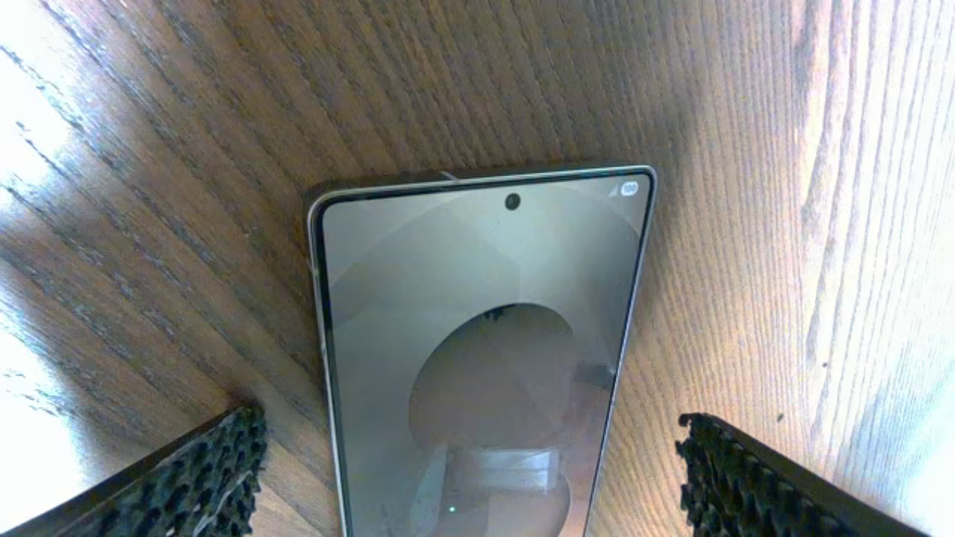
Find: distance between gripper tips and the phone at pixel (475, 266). 1.4 inches
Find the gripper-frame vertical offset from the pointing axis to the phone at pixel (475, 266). up: 1.1 inches
